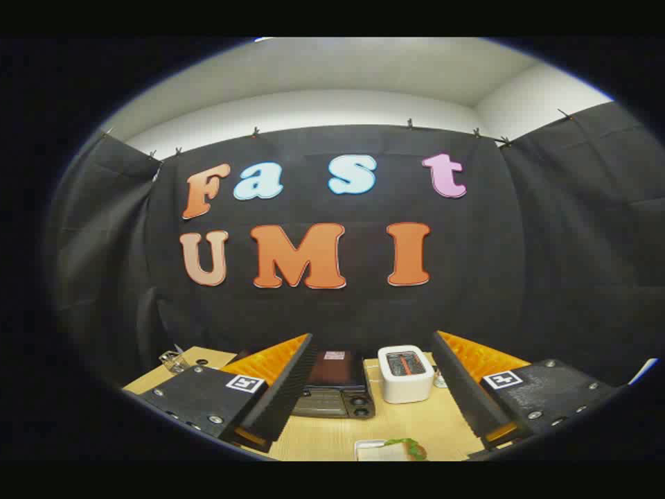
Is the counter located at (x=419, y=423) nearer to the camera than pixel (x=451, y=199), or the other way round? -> the counter located at (x=419, y=423)
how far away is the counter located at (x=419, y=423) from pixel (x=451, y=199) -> 867 mm
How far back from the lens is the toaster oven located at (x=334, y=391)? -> 416 mm
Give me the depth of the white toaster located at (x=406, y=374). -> 487 mm
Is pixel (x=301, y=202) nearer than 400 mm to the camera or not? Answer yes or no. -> no
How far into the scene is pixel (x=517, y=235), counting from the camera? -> 705 mm
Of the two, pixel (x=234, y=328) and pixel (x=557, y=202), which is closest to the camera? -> pixel (x=557, y=202)
